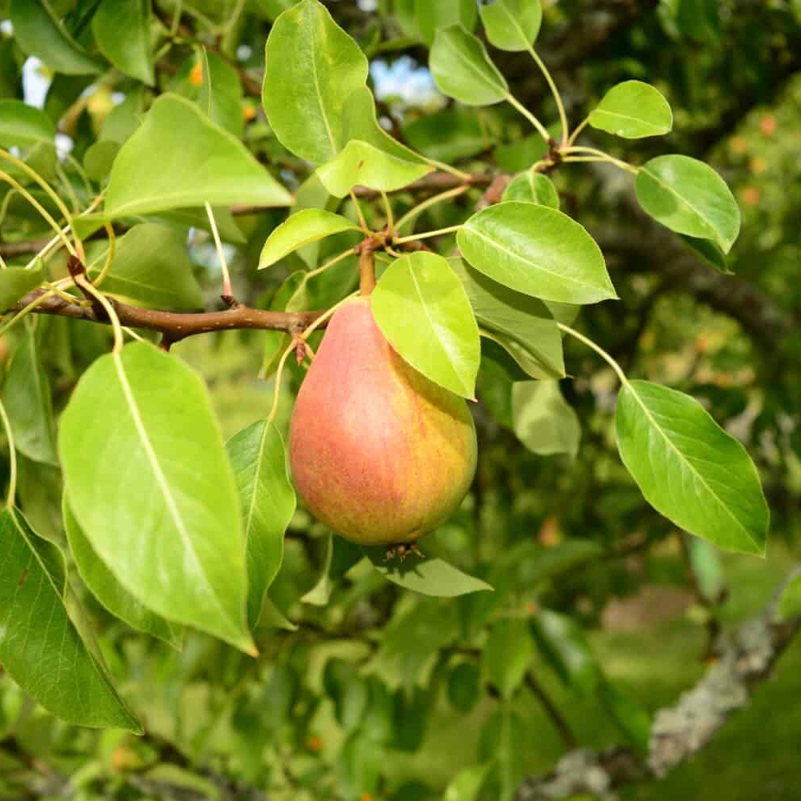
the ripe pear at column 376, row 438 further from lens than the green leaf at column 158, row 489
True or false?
true

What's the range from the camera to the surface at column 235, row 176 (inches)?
That's 14.1 inches.

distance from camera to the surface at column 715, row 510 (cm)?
Its depth is about 44.7 centimetres.

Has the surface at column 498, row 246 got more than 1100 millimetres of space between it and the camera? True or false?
false

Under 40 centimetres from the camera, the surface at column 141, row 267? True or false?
false

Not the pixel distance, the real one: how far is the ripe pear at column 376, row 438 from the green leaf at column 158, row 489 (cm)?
They're about 11.5 centimetres apart.

